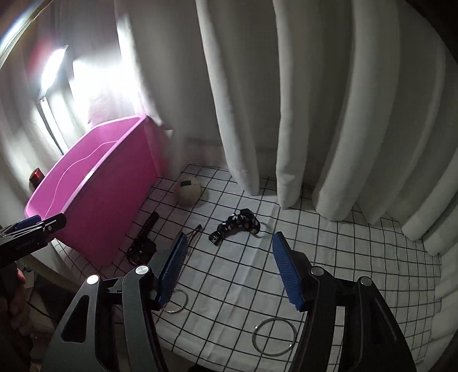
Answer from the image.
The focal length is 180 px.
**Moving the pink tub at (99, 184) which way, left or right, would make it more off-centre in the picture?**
Left.

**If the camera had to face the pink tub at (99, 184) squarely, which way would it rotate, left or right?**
Left.

